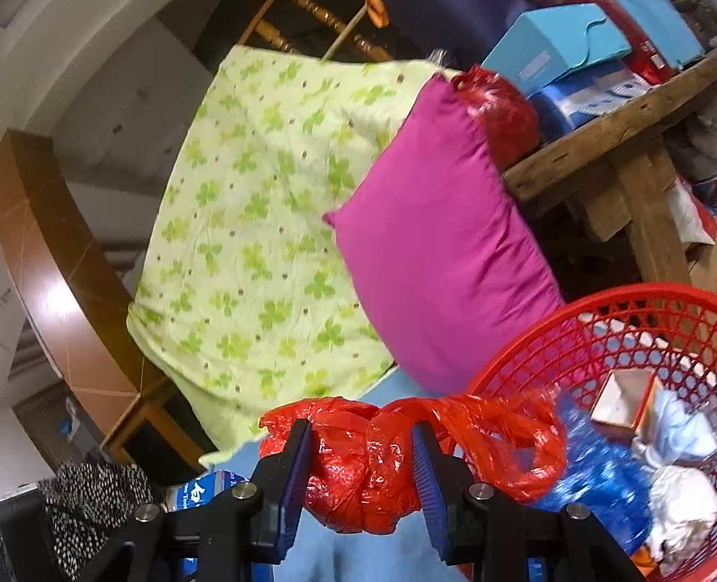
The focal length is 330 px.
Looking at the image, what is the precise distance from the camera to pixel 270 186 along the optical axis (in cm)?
113.4

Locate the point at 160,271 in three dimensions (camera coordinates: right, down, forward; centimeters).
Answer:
(-80.9, -10.9, 120.0)

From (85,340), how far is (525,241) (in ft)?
4.819

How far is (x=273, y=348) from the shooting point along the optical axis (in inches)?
44.05

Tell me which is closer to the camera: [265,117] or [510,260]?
[510,260]

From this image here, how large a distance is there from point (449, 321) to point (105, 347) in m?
1.268

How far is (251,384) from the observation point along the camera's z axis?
1036 millimetres

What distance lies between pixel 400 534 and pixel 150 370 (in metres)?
1.242

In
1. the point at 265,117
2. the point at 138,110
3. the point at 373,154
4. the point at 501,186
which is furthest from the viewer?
the point at 138,110

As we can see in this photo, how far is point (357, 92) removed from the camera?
0.671 metres

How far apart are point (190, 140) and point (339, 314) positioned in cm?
97.5

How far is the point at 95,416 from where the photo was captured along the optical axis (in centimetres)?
103.1

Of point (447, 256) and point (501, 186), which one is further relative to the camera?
point (447, 256)

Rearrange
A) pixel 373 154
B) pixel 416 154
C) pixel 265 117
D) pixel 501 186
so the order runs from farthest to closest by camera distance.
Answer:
pixel 265 117 > pixel 373 154 > pixel 416 154 > pixel 501 186

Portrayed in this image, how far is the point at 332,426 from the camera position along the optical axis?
12.4 centimetres

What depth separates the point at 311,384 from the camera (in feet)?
3.251

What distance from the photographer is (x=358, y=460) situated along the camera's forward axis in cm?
11.0

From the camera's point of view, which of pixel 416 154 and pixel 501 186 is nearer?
pixel 501 186

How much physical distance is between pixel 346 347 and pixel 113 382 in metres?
0.949

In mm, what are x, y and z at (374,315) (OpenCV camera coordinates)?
(27, 39, 539)

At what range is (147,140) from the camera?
2.443m

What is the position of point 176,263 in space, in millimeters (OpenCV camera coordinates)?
(-725, -130, 1189)

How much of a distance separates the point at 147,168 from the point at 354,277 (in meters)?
3.276
